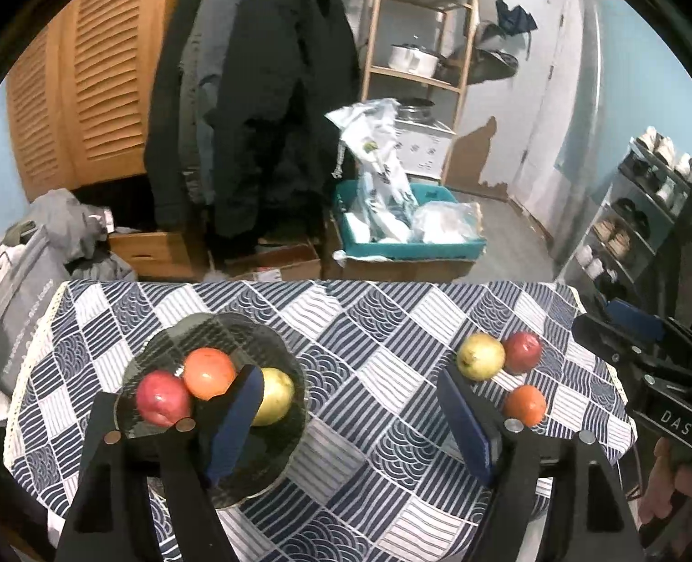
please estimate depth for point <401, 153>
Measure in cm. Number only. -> 74.8
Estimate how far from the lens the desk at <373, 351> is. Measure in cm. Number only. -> 36.9
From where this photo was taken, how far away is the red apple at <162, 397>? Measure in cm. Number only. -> 23.6
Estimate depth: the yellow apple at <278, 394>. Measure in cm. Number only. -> 26.3
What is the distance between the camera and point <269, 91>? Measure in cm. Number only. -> 43.8
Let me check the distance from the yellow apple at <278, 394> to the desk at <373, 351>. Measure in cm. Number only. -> 15.2
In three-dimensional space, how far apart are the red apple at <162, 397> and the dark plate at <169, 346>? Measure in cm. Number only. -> 11.9
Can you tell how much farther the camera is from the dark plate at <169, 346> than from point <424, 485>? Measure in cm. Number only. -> 9.1
